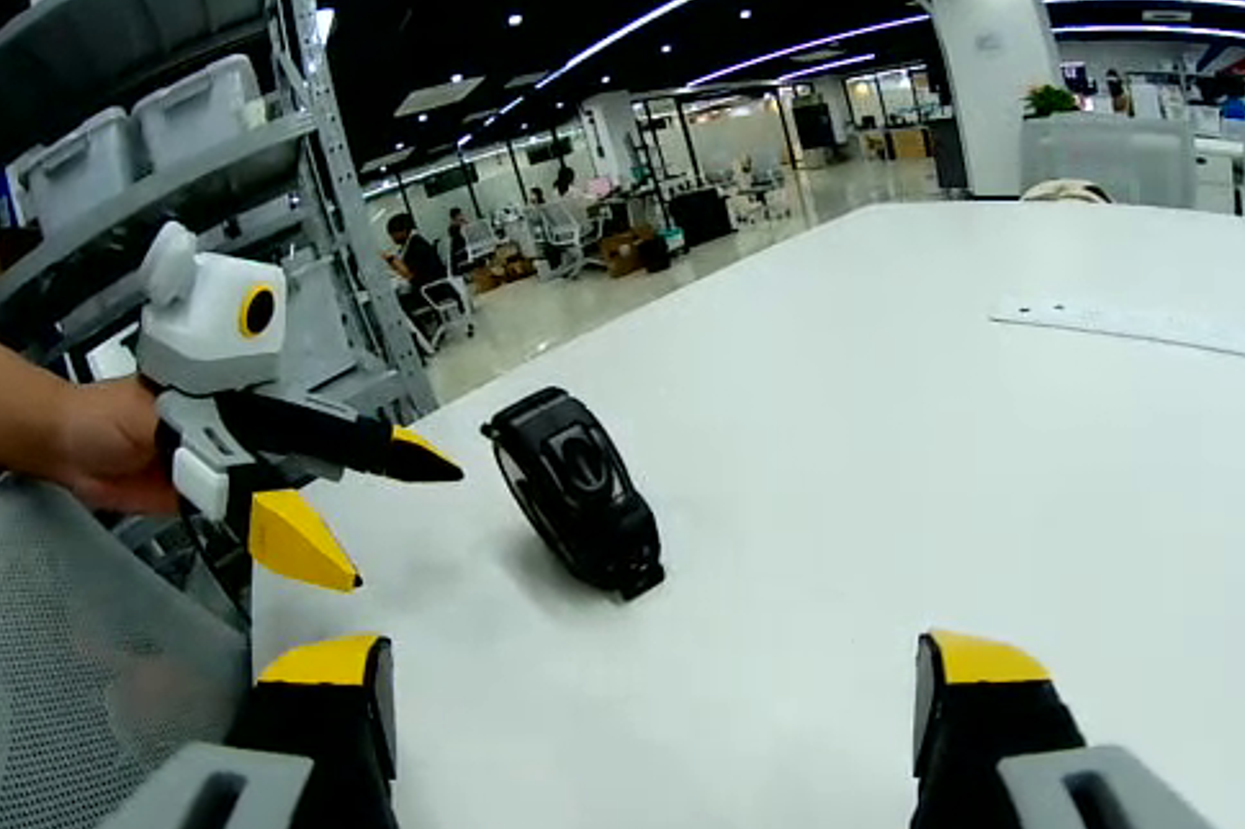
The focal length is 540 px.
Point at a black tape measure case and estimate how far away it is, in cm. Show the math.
Pixel: (564, 472)
Endpoints: (520, 399), (637, 593)
Apparent size = √((637 - 520)² + (593 - 399)²) = 227 px
Actual size ≈ 10.6 cm
Depth = focal length × actual size / apparent size = 540 × 10.6 / 227 = 25.2 cm
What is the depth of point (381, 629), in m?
0.251
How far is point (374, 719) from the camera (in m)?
0.102
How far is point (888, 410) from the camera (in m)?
0.321
